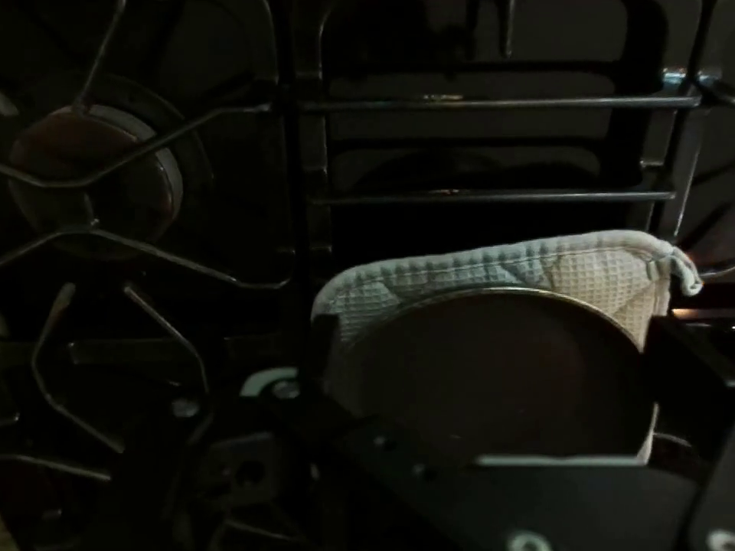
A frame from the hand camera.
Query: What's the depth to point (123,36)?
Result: I'd say 31.1 cm.
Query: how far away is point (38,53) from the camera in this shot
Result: Roughly 33.3 cm.
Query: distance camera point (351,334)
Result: It's roughly 32.2 cm from the lens.
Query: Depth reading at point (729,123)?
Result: Approximately 32.2 cm.
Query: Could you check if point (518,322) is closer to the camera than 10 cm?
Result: no
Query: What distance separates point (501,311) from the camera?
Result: Estimated at 30.4 cm.
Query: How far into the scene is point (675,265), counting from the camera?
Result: Close to 29.5 cm.
